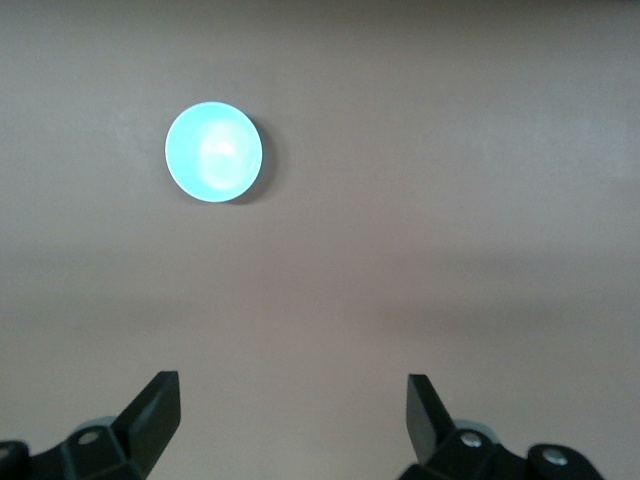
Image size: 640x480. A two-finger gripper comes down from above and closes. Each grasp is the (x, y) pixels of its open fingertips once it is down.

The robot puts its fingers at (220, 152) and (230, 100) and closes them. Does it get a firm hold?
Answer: Yes

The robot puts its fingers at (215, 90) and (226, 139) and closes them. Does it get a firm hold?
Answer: Yes

